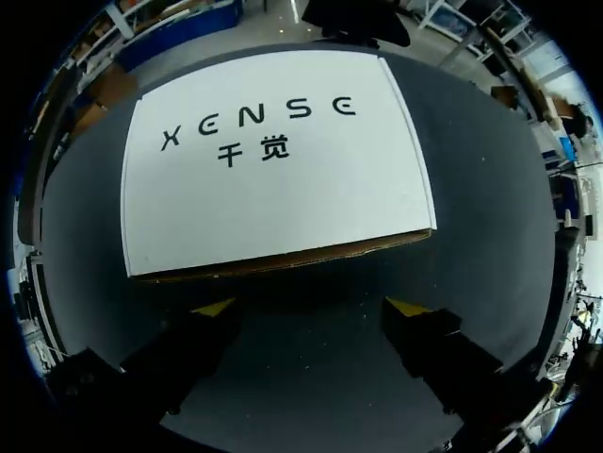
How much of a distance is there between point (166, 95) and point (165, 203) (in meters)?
0.095

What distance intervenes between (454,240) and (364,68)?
171 millimetres

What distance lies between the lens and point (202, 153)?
0.100 meters

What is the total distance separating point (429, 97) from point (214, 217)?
0.799 ft

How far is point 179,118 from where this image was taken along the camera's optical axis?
9.9cm

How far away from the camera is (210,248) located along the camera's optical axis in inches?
3.91

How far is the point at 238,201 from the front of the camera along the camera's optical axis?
0.338 feet

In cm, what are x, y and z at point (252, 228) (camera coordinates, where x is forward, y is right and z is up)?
(10.2, -3.1, 0.2)

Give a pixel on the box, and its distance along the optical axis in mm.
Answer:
(274, 180), 104 mm

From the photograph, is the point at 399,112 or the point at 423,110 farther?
the point at 423,110

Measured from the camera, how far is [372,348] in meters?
0.147

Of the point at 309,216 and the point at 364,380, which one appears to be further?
the point at 364,380

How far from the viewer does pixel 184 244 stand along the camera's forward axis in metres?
0.098

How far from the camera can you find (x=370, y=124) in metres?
0.107

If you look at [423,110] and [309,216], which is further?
[423,110]

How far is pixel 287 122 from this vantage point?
104mm

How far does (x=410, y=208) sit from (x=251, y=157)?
98 mm

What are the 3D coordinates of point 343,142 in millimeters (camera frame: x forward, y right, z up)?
(105, 19, 52)
